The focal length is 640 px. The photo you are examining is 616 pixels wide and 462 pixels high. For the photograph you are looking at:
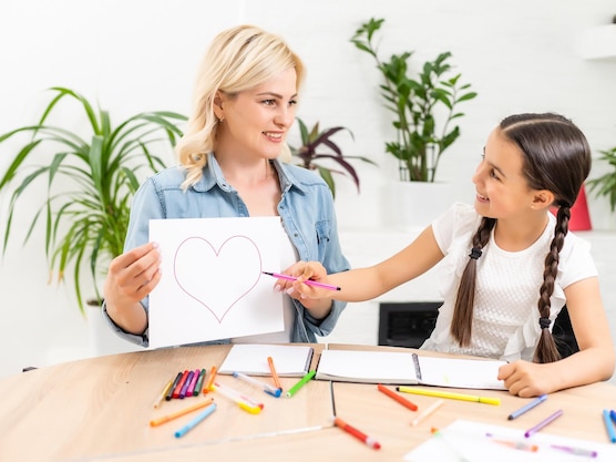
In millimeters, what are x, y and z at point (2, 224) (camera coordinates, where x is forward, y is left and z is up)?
(2509, 1178, 26)

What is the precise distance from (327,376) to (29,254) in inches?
71.9

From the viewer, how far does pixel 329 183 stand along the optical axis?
2.53 metres

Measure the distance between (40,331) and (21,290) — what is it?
0.18 meters

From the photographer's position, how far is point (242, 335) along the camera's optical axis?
1.28 meters

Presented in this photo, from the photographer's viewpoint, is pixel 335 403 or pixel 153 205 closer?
pixel 335 403

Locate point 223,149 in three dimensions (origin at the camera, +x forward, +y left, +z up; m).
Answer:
(1.58, 0.21, 0.20)

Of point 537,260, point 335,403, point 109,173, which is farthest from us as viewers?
point 109,173

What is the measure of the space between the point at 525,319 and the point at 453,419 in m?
0.55

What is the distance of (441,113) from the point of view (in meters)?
2.79

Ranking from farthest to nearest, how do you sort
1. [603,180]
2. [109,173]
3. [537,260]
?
[603,180] → [109,173] → [537,260]

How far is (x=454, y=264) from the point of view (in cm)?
152

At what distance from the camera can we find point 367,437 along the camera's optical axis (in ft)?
2.89

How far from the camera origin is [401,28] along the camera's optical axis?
2721 millimetres

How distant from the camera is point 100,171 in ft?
7.44

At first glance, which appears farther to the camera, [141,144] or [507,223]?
[141,144]

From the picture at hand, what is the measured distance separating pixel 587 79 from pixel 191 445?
106 inches

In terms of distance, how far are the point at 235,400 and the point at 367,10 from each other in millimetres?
2082

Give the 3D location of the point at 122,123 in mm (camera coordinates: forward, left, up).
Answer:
(2390, 685, 397)

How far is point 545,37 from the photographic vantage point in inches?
112

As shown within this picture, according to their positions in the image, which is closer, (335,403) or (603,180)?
(335,403)

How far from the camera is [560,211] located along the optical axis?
1358 millimetres

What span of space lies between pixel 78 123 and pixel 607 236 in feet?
7.27
